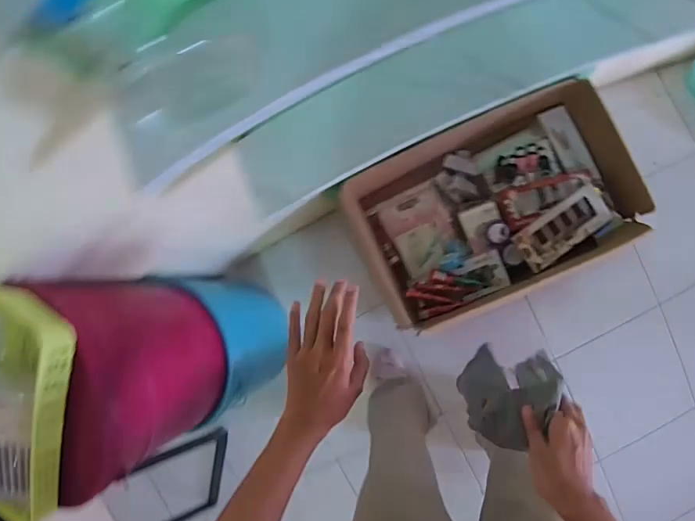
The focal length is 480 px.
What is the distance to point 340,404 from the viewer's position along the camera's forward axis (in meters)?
0.46

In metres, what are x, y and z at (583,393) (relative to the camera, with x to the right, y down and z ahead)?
(0.578, 0.325, 1.056)

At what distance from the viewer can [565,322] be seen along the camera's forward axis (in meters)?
1.08

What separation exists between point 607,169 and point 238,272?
89.6 cm

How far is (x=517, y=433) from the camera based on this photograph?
43.7 centimetres

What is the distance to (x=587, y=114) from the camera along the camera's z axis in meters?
0.92

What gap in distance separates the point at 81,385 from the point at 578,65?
2.196 ft

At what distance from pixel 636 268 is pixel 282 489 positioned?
1004 mm

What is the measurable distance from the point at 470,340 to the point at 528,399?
737mm

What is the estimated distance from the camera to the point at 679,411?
963 millimetres

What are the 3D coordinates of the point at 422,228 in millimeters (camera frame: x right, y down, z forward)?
(171, -75, 1099)

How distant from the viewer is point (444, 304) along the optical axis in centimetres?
100.9

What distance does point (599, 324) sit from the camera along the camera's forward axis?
104.9cm

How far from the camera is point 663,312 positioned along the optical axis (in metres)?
0.99

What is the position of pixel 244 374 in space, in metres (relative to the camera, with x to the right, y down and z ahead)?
(-0.205, 0.215, 0.903)

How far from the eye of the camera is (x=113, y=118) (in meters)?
0.31
